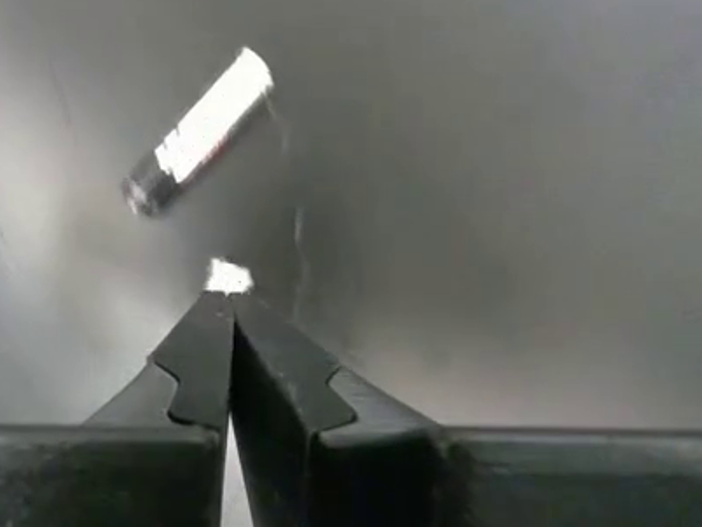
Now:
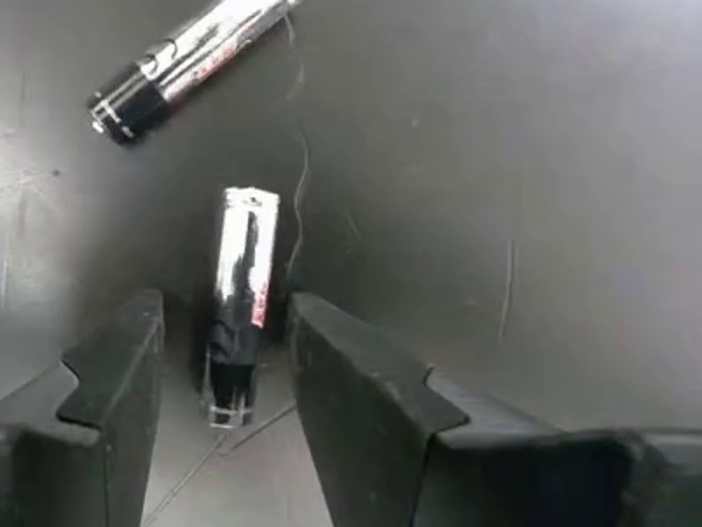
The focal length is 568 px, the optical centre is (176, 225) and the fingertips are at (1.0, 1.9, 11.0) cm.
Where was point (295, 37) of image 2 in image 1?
[274, 117]
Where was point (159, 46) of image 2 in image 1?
[170, 135]
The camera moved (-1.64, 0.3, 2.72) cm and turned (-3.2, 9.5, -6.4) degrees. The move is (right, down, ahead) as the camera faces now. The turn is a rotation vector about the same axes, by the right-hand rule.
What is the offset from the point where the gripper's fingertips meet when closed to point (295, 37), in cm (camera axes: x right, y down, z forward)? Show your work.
Match in image 1: (274, 117)
Lens distortion: small
Corrected for the turn = (274, 117) rotated by (3.2, -9.5, 6.4) degrees = (193, 92)
Shift in x = 193 - 295 = -102 px
Pixels from centre = 193 - 176 = 17 px
Depth = (focal length * move right - pixels from centre * move ahead) / shift = (568 * (-1.64) - 17 * 2.72) / (-102) = (-931.52 - 46.24) / (-102) = -977.76 / (-102) = 9.6 cm
Right of the camera = (x - centre x) * depth / focal length = (295 - 176) * 9.6 / 568 = 2.0 cm
Down from the camera = (y - centre y) * depth / focal length = (37 - 225) * 9.6 / 568 = -3.2 cm
From the fingertips = (right, down, depth) - fingertips = (2.0, -3.2, 9.6) - (1.0, 1.9, 11.0) = (1.0, -5.1, -1.4) cm
Between the fingers? no
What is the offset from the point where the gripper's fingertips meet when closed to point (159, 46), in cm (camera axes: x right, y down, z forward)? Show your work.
Match in image 1: (170, 135)
Lens distortion: small
Corrected for the turn = (170, 135) rotated by (3.2, -9.5, 6.4) degrees = (87, 95)
Shift in x = 87 - 159 = -72 px
Pixels from centre = 87 - 176 = -89 px
Depth = (focal length * move right - pixels from centre * move ahead) / shift = (568 * (-1.64) - (-89) * 2.72) / (-72) = (-931.52 - (-242.08)) / (-72) = -689.44 / (-72) = 9.6 cm
Right of the camera = (x - centre x) * depth / focal length = (159 - 176) * 9.6 / 568 = -0.3 cm
Down from the camera = (y - centre y) * depth / focal length = (46 - 225) * 9.6 / 568 = -3.0 cm
From the fingertips = (right, down, depth) - fingertips = (-0.3, -3.0, 9.6) - (1.0, 1.9, 11.0) = (-1.3, -4.9, -1.4) cm
Between the fingers? no
